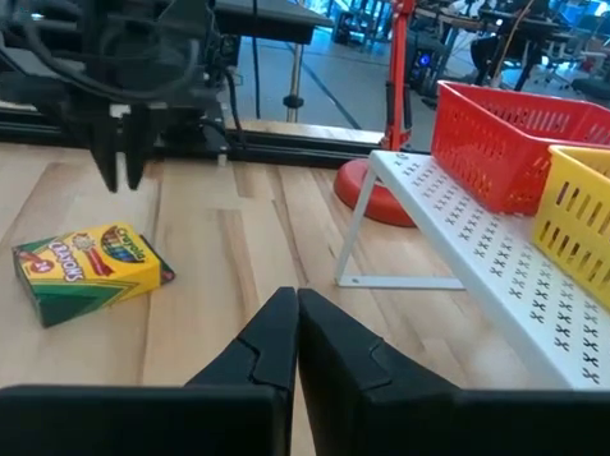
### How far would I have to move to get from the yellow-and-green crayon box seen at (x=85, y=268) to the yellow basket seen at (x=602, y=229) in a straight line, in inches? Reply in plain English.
Straight-line distance, the yellow-and-green crayon box seen at (x=85, y=268) to the yellow basket seen at (x=602, y=229): 13.2 inches.

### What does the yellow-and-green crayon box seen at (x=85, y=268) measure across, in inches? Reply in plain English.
The span of the yellow-and-green crayon box seen at (x=85, y=268) from edge to edge is 3.9 inches.

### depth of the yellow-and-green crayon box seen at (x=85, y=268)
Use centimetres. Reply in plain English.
The yellow-and-green crayon box seen at (x=85, y=268) sits 32.9 centimetres from the camera.

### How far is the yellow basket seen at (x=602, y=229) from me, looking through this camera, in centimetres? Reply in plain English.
The range from the camera to the yellow basket seen at (x=602, y=229) is 20.1 centimetres.

